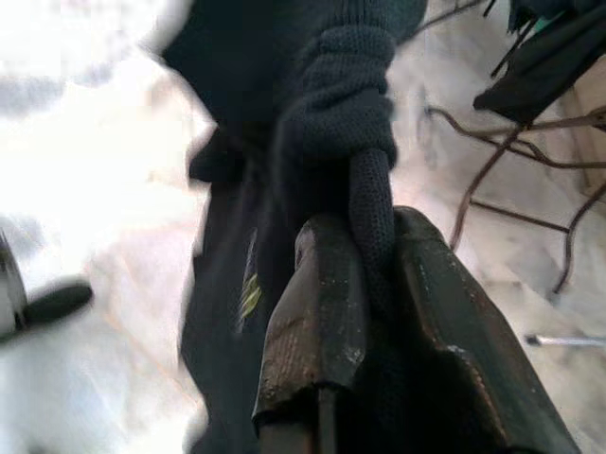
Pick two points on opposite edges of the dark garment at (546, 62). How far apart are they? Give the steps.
Physical size ≈ 9.5 cm
Endpoints: (526, 42), (570, 86)
Size in pixels = √((570 - 526)² + (86 - 42)²) = 62 px
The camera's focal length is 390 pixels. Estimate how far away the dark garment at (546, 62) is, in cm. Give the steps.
Distance = focal length · physical size / size in pixels = 390 · 9.5 / 62 = 59.8 cm
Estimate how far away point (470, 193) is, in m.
0.942
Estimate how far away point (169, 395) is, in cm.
69.1
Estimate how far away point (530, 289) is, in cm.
109.5
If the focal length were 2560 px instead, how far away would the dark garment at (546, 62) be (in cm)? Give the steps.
Distance = focal length · physical size / size in pixels = 2560 · 9.5 / 62 = 392.3 cm
